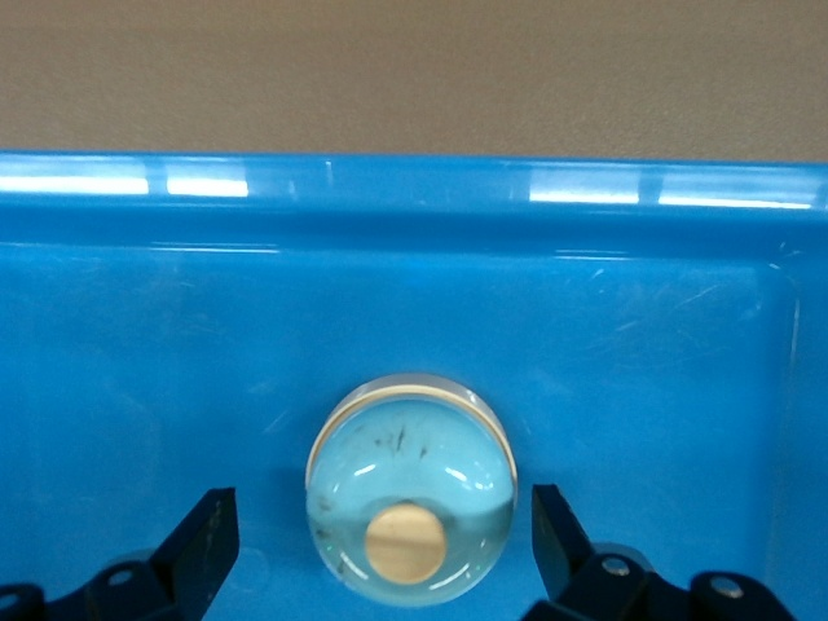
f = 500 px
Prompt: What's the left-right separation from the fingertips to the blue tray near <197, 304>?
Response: It comes to 5.9 centimetres to the left.

